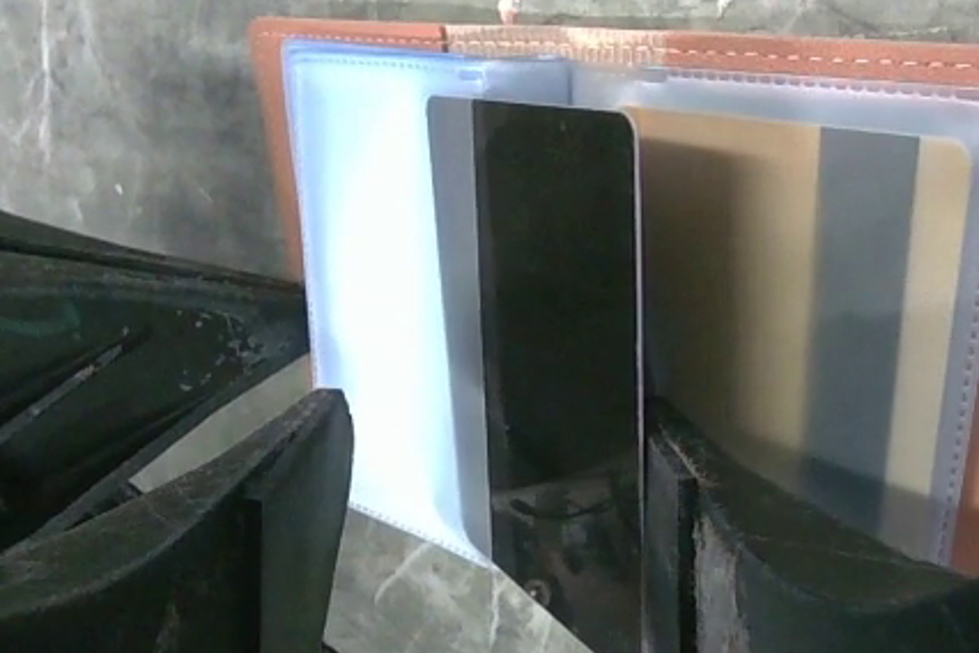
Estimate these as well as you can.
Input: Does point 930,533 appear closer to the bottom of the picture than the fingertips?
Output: yes
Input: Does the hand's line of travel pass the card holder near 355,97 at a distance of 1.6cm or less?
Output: no
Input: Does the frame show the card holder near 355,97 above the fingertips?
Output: yes
